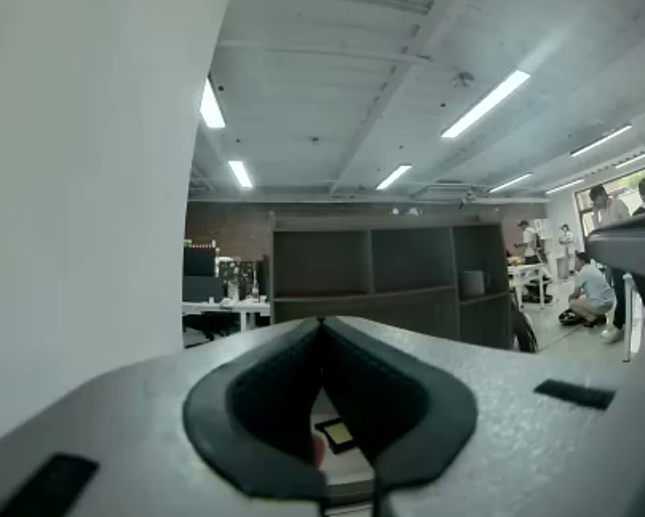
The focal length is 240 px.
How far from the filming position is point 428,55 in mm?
1377

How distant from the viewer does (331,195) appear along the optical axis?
462.0cm

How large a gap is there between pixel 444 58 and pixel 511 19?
0.688m

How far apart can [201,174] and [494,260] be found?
4.506m

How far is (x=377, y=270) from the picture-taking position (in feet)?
2.980

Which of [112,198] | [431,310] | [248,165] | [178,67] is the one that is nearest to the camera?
[112,198]

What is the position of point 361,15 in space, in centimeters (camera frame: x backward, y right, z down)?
(-119.7, 31.6, -177.4)

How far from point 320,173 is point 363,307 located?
155.60 inches

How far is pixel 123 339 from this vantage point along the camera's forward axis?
10.06 inches

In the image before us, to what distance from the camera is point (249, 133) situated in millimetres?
2890

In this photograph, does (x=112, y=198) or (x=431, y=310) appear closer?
(x=112, y=198)

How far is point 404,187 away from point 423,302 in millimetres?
4178

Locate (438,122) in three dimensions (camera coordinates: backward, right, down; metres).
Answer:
(-2.671, 1.576, -1.743)

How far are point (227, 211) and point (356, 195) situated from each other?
2582 millimetres

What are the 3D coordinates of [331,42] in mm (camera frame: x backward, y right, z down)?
(-1473, 86, -1765)

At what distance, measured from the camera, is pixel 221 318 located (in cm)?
294.9

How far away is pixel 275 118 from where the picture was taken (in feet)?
8.535

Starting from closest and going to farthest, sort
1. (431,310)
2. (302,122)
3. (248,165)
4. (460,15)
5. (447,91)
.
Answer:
(431,310) → (460,15) → (447,91) → (302,122) → (248,165)

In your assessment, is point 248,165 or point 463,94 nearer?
point 463,94

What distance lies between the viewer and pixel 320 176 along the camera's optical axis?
4430 millimetres

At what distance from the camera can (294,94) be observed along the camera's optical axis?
7.096 feet

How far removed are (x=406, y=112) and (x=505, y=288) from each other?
2.495 metres

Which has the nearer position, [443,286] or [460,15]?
[443,286]
